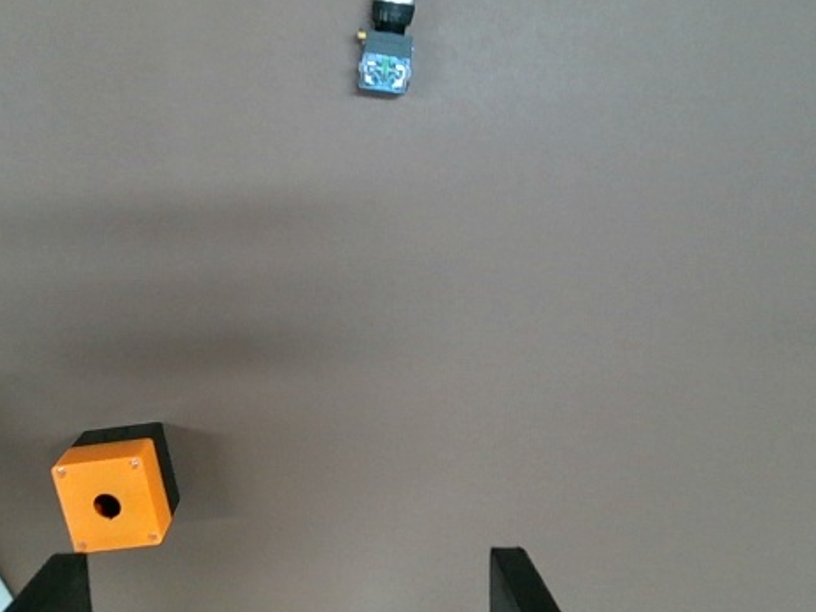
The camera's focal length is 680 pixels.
> In this picture, the orange box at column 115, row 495 is left of the gripper or right?
For the orange box, it's left.
> What depth would a depth sensor at the camera report for the orange box? In centimeters, please.
Maybe 52.4 centimeters.
